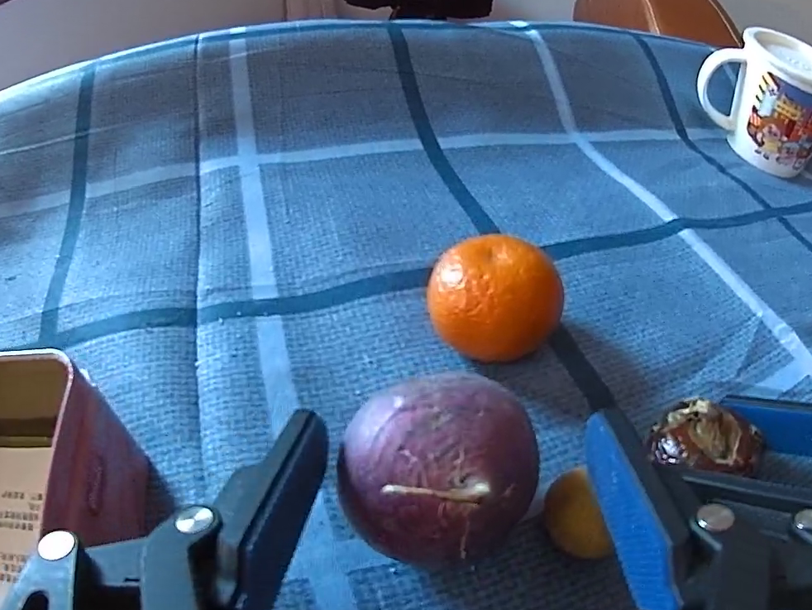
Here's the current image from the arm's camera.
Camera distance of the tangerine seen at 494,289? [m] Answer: That's 0.165 metres.
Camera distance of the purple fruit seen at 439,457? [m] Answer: That's 0.101 metres.
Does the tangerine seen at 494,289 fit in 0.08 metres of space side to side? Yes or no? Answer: yes
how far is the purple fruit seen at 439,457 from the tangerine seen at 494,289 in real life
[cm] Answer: Roughly 7.4 centimetres.
